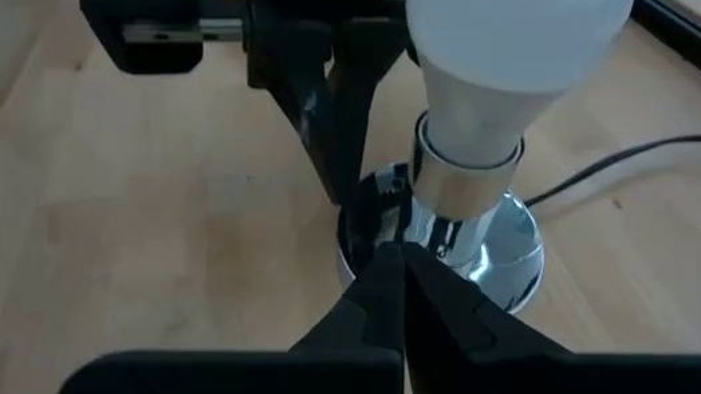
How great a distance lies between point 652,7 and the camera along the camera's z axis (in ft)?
1.219

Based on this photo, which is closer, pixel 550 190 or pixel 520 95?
pixel 520 95

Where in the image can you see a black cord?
(619, 157)

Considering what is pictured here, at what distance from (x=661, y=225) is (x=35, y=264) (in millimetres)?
325

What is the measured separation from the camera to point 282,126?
0.281 metres

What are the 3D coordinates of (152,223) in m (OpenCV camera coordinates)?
(-0.103, 0.013, 0.228)

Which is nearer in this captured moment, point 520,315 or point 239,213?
point 520,315

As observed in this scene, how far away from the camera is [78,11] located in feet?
1.218

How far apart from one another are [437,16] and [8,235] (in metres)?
0.230

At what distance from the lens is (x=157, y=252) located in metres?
0.216

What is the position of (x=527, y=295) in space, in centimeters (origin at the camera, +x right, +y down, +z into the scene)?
(8.2, 4.5, 20.0)

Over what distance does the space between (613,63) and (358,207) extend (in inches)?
10.52

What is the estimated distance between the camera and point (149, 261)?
0.698 feet

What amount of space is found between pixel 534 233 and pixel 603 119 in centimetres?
13.4

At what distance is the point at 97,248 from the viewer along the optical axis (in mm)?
217

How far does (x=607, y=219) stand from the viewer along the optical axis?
240 millimetres

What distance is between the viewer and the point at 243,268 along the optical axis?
0.212 m

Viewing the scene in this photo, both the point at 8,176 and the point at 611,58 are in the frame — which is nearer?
the point at 8,176
